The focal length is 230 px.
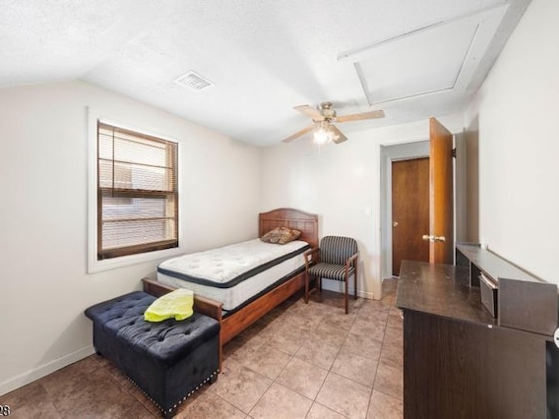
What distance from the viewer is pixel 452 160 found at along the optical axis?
2.68 meters

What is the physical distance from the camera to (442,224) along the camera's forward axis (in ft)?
7.47

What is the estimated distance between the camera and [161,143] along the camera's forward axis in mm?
2680

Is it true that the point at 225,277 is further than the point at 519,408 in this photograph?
Yes

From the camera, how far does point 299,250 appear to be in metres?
3.27

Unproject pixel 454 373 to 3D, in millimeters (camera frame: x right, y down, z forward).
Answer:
(856, 808, 1155)

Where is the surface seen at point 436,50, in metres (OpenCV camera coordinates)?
(1.10, -1.12, 1.65)

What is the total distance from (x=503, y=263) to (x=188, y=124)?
3.27 meters

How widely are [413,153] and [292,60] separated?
3.20 metres

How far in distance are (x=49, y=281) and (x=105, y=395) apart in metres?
1.00

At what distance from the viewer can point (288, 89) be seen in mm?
2152

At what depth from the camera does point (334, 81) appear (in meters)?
2.01

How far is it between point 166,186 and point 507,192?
3121 mm

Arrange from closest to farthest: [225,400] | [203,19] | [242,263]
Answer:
1. [203,19]
2. [225,400]
3. [242,263]

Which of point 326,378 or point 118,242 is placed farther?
point 118,242

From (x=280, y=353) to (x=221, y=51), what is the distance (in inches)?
99.6

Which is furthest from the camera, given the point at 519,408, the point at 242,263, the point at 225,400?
the point at 242,263

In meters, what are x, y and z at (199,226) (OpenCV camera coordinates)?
(-1.11, 0.24, 3.09)

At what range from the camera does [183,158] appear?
2.86 m

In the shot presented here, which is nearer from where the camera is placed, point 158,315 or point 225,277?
point 158,315

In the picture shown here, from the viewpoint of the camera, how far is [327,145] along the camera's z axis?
3614 millimetres

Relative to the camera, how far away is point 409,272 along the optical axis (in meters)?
1.84

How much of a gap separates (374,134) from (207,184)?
2.47 m
